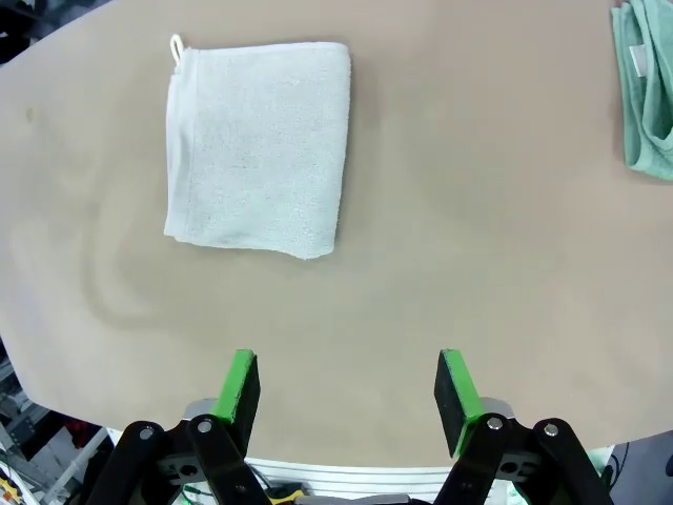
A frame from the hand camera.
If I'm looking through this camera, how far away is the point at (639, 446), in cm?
Around 102.6 centimeters.
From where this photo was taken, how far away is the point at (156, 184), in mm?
It's about 369 millimeters away.
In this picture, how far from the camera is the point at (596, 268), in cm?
32.3 centimeters from the camera.
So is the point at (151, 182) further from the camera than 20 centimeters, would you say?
yep
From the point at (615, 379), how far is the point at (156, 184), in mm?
Estimated: 571 millimeters.
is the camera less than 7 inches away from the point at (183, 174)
nope
